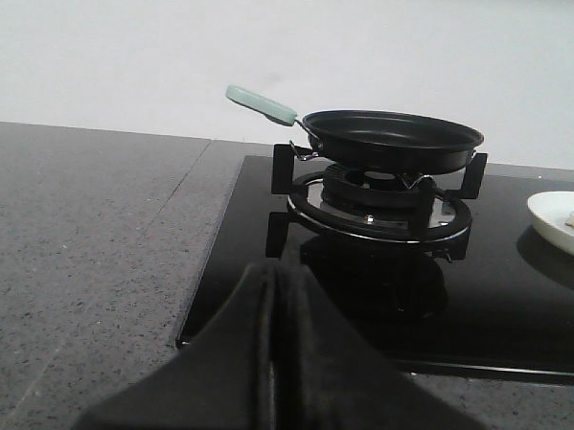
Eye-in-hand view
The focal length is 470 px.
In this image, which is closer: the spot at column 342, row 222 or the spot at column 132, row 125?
the spot at column 342, row 222
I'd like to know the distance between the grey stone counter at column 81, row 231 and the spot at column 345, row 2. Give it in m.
0.485 m
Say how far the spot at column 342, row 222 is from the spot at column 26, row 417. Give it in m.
0.270 m
